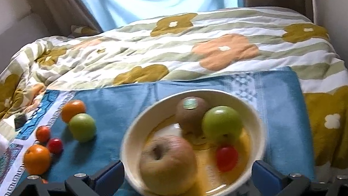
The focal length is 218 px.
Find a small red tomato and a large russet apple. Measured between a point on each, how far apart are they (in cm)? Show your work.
Small red tomato: at (226, 157), depth ≈ 26.6 cm
Large russet apple: at (168, 165), depth ≈ 22.8 cm
Difference across the image ≈ 7.0 cm
Depth difference = 26.6 - 22.8 = 3.8 cm
Distance = sqrt(difference across the image^2 + depth difference^2) = sqrt(7.0^2 + 3.8^2) = 8.0 cm
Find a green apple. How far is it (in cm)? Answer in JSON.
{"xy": [221, 121], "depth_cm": 27.8}
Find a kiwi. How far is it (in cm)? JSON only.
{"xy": [190, 114], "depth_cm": 31.8}
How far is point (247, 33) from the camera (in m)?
0.95
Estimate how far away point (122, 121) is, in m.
0.40
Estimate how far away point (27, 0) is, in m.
1.36
